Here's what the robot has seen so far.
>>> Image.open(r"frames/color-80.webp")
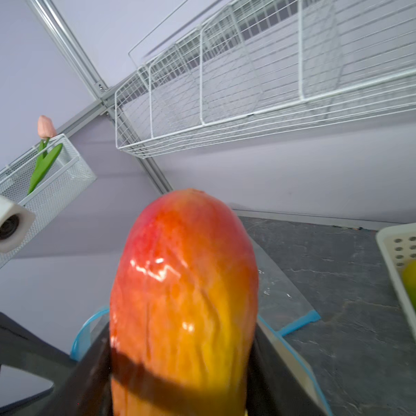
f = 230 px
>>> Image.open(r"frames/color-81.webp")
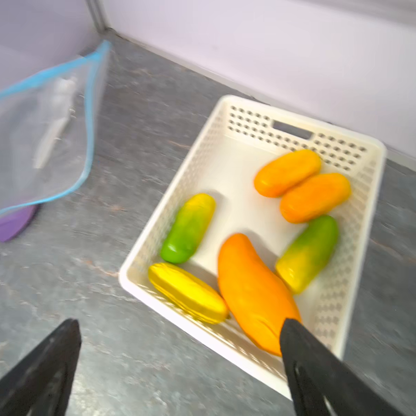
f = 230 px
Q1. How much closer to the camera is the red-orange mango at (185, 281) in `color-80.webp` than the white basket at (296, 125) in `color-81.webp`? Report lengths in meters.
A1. 0.311 m.

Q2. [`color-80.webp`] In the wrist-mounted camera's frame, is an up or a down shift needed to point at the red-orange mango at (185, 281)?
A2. Up.

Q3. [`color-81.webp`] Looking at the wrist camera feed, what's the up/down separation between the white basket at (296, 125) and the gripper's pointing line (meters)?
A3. 0.023 m up.

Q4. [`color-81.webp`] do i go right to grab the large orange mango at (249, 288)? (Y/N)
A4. Y.

